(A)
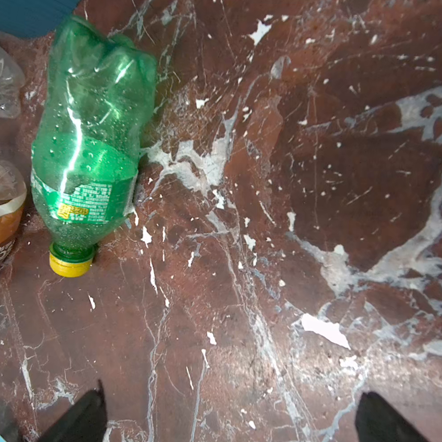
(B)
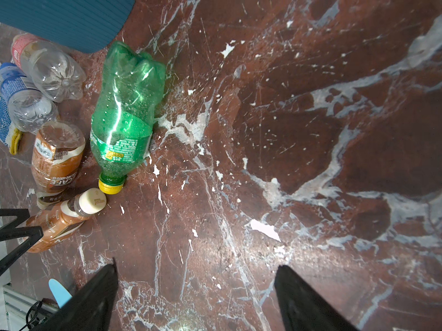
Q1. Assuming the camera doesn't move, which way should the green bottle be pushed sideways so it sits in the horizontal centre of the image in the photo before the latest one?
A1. right

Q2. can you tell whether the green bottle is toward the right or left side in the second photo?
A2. left

